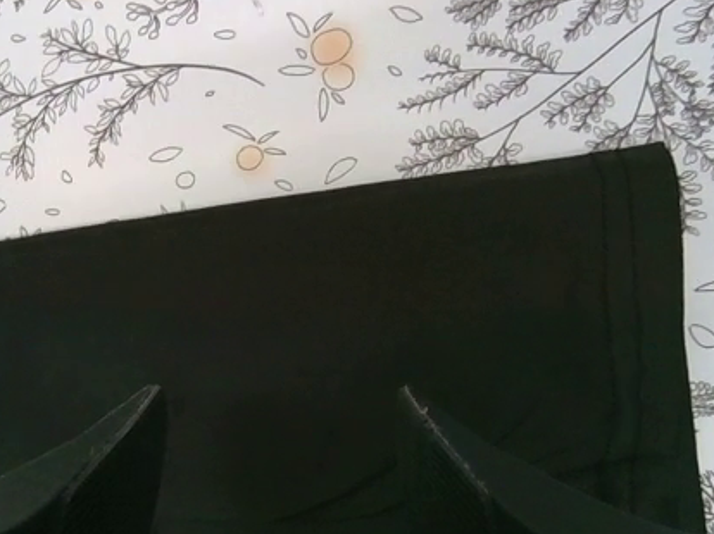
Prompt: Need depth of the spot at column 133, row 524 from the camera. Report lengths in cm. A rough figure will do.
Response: 11 cm

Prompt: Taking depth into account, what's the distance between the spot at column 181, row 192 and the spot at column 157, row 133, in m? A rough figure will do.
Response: 0.02 m

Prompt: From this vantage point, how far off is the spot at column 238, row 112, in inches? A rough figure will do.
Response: 9 in

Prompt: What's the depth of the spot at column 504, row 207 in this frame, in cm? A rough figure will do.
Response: 19 cm

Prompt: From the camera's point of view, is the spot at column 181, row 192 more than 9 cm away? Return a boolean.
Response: True

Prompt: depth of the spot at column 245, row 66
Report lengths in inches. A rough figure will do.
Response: 9 in

